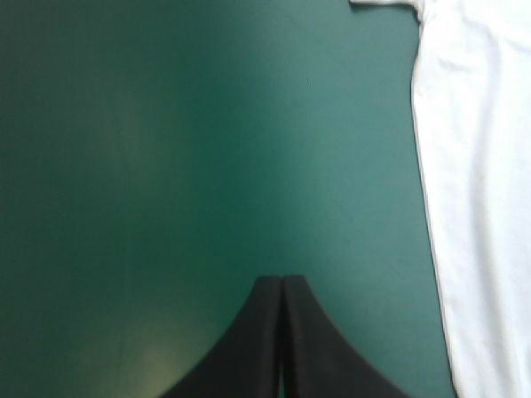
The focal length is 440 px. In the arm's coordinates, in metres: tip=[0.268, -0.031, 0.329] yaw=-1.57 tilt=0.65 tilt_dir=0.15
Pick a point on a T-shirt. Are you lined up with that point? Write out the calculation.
T-shirt: pixel (490, 77)
Spot straight below the gripper: (318, 312)
Gap right in the image ≈ 0.164 m
Gap up in the image ≈ 0.202 m
Image right, in the arm's axes = (cos(yaw), sin(yaw)) = (cos(-1.57), sin(-1.57)) = (0.001, -1.000)
Image up, in the arm's axes = (-sin(yaw), cos(yaw)) = (1.000, 0.001)
Move = gap right × image right + gap up × image up = 0.164 × (0.001, -1.000) + 0.202 × (1.000, 0.001) = (0.202, -0.164) m
Goal = tip + move = (0.268, -0.031) + (0.202, -0.164) = (0.470, -0.195) m
Length of the move = √(0.202² + (-0.164)²) = 0.260 m
Lined up (within 0.02 m)? 0.260 ≥ 0.02, so no
